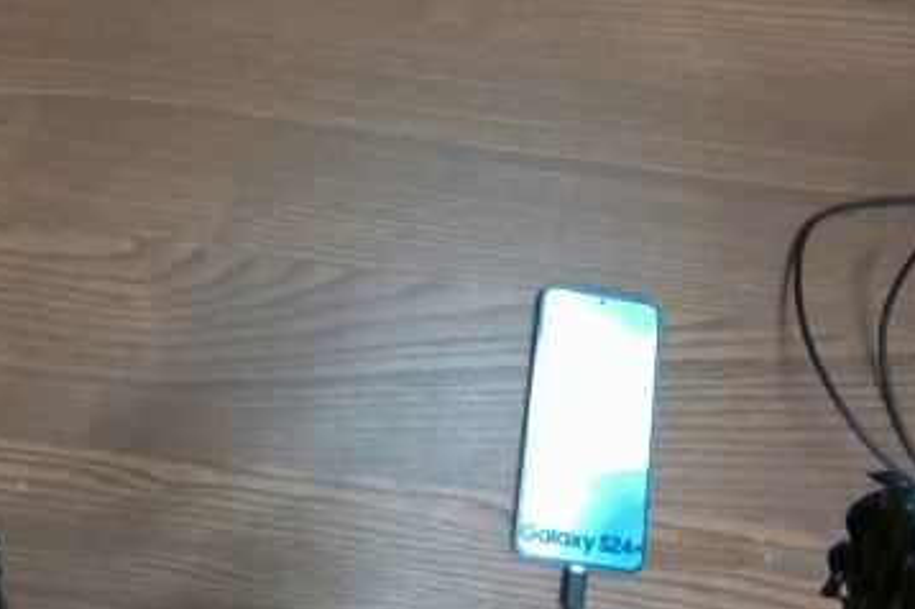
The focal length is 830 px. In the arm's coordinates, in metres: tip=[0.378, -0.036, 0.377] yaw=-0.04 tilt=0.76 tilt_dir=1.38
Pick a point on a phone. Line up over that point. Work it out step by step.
Phone: at (591, 390)
Going straight down, the gripper lands at: (291, 511)
Error right in the picture ~ 0.172 m
Error up in the picture ~ 0.071 m
Picture right, in the arm's axes = (cos(yaw), sin(yaw)) = (cos(-0.04), sin(-0.04)) = (0.999, -0.040)
Picture up, in the arm's axes = (-sin(yaw), cos(yaw)) = (0.040, 0.999)
Move = error right * picture right + error up * picture up = 0.172 * (0.999, -0.040) + 0.071 * (0.040, 0.999) = (0.175, 0.064) m
Target = tip + move = (0.378, -0.036) + (0.175, 0.064) = (0.553, 0.028) m
Distance to move = sqrt(0.175**2 + 0.064**2) = 0.186 m
Lined up already (within 0.02 m)? 0.186 >= 0.02, so no
